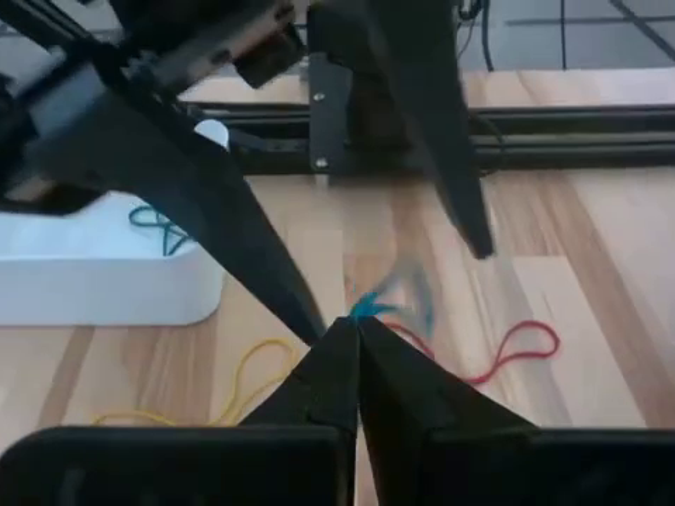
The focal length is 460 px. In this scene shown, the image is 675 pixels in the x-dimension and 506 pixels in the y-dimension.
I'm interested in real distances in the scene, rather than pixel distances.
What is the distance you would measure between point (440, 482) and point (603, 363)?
30.3cm

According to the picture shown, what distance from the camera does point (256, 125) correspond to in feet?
1.46

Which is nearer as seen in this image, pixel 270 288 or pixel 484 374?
pixel 270 288

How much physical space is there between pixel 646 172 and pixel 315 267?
1.072ft

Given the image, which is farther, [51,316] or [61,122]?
[51,316]

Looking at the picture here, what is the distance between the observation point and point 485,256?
0.356ft

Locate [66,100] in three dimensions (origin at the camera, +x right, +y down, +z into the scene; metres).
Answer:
(-0.062, -0.035, 0.100)

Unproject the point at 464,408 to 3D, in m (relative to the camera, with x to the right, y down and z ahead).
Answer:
(0.018, 0.022, 0.064)

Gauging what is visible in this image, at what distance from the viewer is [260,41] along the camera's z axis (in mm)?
124

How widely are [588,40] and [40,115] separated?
3038mm

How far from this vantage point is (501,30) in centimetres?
259.0

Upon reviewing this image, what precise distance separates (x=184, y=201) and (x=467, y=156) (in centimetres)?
6.7

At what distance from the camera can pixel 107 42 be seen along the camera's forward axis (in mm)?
112

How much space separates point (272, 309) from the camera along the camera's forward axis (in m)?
0.11

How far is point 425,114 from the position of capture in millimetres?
103

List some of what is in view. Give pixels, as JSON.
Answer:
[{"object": "blue-grey band", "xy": [394, 298]}]

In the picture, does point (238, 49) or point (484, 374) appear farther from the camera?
point (484, 374)

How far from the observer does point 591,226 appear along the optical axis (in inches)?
15.31
